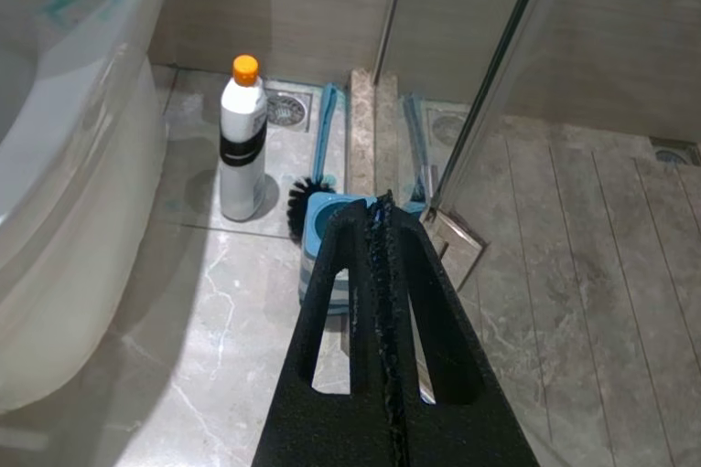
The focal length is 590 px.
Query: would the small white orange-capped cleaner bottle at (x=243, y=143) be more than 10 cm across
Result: no
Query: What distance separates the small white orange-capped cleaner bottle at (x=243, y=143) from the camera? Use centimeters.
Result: 79.4
